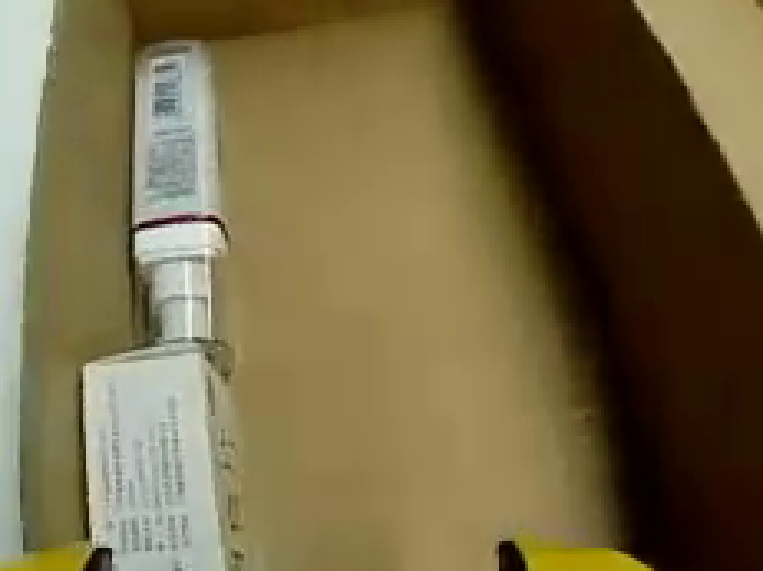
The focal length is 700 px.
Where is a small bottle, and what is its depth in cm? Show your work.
Pixel: (176, 216)
Opposite edges: (133, 191), (219, 191)
Size in the image = 219 - 133 = 86 px
Physical size ≈ 2.6 cm
Distance = focal length × physical size / size in the image = 700 × 2.6 / 86 = 21.2 cm
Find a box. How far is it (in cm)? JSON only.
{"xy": [616, 249], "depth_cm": 19.1}
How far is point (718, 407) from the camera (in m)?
0.142
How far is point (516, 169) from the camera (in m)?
0.237
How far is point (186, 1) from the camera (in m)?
0.256
